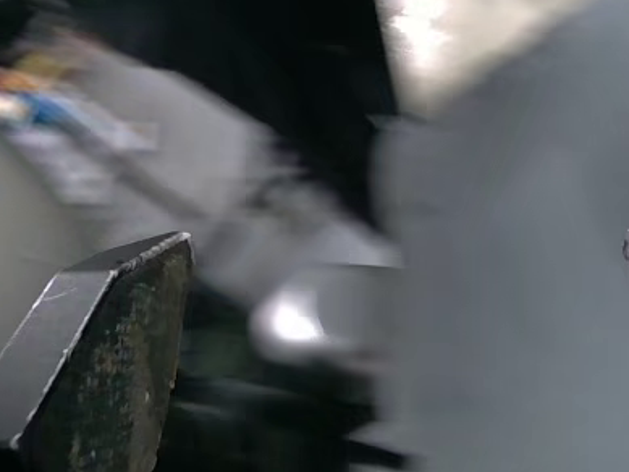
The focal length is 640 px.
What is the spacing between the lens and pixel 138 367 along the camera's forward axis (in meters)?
0.077

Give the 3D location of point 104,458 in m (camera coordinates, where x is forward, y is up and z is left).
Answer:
(0.069, -0.024, 0.022)

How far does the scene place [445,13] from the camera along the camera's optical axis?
0.444 meters

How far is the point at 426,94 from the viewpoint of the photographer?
0.395 m

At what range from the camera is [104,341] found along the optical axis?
0.227 feet

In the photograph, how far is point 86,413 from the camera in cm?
6.6

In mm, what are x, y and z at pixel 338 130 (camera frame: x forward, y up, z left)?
(715, 121, -28)

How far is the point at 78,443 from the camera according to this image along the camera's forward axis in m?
0.064

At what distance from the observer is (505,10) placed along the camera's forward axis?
34.7 cm

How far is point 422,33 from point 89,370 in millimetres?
462

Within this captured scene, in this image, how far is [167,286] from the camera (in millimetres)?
89

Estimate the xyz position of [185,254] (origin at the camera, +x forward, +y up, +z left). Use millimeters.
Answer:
(98, -3, 20)

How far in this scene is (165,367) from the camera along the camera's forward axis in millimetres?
86
